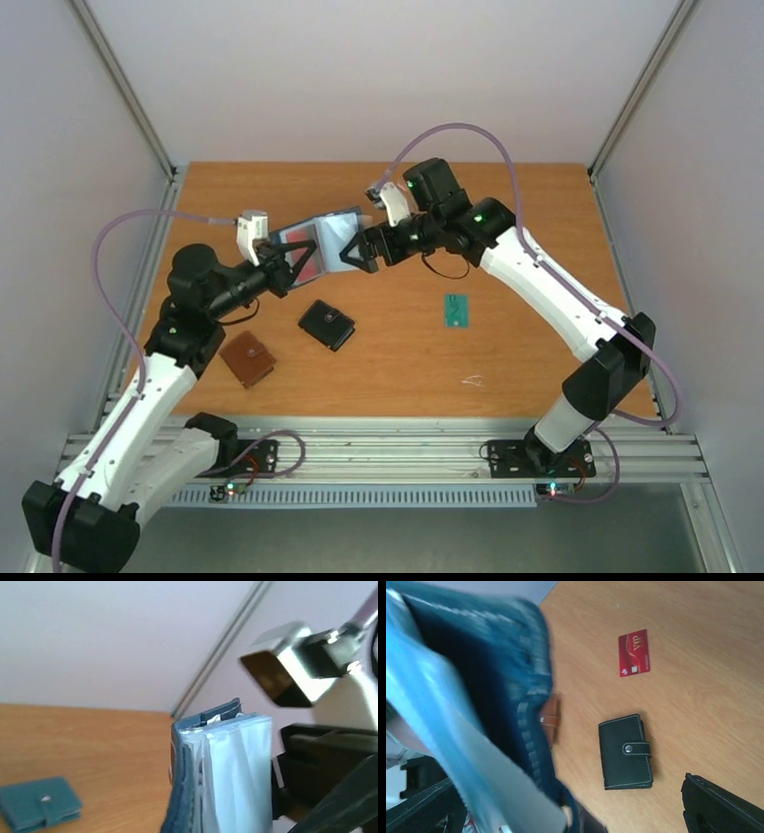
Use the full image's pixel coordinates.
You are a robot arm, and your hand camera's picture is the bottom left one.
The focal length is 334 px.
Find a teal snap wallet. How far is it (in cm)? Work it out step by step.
Pixel: (36, 806)
Endpoints: (1, 813), (74, 792)
Span in pixels = √((74 - 1)² + (813 - 792)²) = 76 px
True span ≈ 10.4 cm
Distance from the camera = focal length · true span / span in pixels = 334 · 10.4 / 76 = 45.7 cm
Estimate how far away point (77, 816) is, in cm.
50.4
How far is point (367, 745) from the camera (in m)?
0.156
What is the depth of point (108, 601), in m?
0.601
